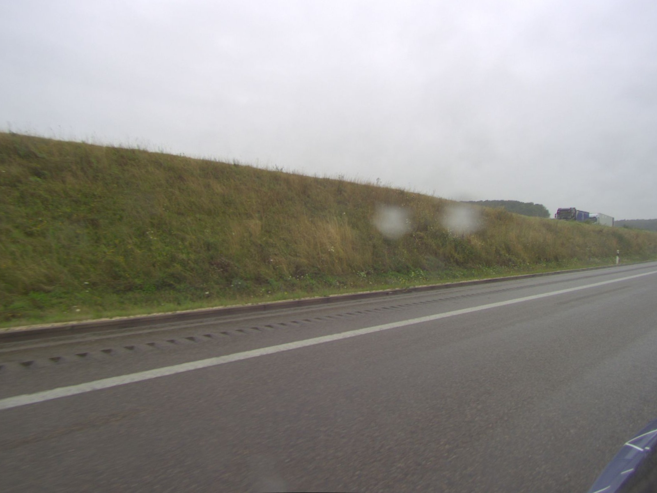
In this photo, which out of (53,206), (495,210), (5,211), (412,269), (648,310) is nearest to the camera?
(648,310)

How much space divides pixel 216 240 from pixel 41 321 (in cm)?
659

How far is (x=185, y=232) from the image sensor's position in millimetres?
13160

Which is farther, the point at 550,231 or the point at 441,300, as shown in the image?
the point at 550,231

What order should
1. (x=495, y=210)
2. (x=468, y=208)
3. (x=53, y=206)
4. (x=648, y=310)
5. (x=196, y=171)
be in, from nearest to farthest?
(x=648, y=310), (x=53, y=206), (x=196, y=171), (x=468, y=208), (x=495, y=210)

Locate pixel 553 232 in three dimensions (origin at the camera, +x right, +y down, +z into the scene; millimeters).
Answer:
(17783, -1072, 33053)

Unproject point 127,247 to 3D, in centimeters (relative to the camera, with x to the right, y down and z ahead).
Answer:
(-572, 2, 1137)

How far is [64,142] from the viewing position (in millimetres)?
14445

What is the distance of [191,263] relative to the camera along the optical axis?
11783mm

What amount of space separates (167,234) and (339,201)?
419 inches

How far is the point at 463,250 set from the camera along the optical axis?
877 inches

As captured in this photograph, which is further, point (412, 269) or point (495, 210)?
point (495, 210)

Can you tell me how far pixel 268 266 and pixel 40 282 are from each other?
652 centimetres

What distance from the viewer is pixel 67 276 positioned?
9578 millimetres

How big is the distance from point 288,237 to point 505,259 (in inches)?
611

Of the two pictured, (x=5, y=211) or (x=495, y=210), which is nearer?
(x=5, y=211)

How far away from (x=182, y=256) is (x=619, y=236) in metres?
52.3

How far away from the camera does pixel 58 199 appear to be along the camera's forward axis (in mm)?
11764

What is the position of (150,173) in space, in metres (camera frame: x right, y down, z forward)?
(-6.86, -2.72, 15.43)

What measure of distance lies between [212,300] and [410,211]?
16496mm

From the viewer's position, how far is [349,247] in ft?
55.7

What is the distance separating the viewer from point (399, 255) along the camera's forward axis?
18640mm

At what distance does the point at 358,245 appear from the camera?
17.6 m
